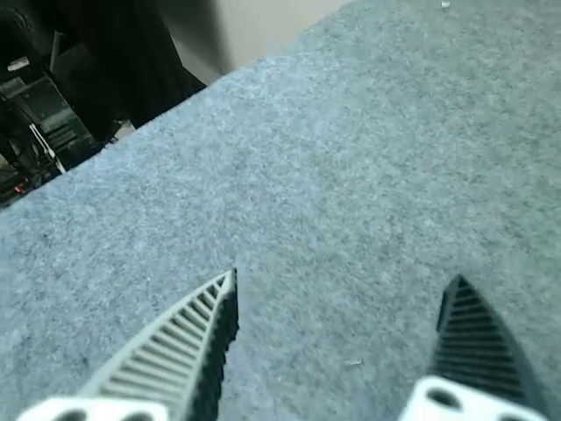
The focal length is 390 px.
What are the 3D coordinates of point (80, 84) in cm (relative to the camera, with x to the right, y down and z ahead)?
(-78.7, -50.2, 157.3)

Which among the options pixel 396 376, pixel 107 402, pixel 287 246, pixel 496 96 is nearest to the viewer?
pixel 107 402

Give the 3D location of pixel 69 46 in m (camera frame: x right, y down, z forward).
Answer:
(-0.945, -0.743, 1.791)

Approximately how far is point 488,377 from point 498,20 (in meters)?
0.367

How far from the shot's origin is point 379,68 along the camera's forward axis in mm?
340

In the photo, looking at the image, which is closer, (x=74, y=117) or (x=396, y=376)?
(x=396, y=376)

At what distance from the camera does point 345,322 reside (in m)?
0.223

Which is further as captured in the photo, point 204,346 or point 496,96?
point 496,96

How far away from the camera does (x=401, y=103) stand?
31.2cm

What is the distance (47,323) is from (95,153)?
4.426 ft

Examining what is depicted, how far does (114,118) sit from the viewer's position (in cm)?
147.5

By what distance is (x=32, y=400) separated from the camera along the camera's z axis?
0.230 metres

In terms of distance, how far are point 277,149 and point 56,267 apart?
182mm

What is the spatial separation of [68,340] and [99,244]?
0.069 meters

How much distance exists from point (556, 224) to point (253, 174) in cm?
19.7

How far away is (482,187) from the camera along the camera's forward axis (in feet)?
0.841

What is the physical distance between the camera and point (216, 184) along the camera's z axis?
29.9 cm

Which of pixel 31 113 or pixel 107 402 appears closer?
pixel 107 402

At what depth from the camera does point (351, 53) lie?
35.9 centimetres

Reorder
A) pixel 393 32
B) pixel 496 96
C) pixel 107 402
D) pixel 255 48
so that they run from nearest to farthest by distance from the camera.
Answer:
pixel 107 402 < pixel 496 96 < pixel 393 32 < pixel 255 48

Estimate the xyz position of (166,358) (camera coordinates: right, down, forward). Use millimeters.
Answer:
(-25, 33, 88)

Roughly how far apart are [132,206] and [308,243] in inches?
5.53

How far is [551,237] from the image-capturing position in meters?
0.230
